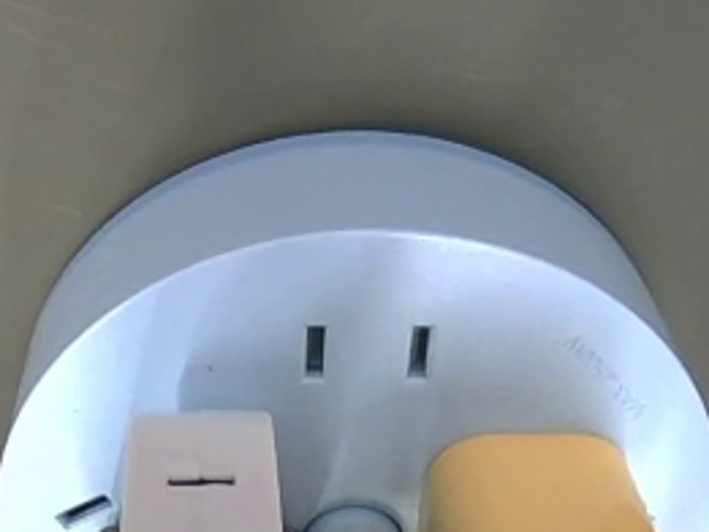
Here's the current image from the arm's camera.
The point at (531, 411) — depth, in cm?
About 13.8 centimeters.

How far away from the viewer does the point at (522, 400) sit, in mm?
The camera is 137 millimeters from the point at (522, 400).

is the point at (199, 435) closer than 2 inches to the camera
Nope

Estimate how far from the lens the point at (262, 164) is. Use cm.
Depth: 14.1 centimeters.

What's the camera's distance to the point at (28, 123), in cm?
About 14.3 centimeters.

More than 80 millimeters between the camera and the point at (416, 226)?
Yep

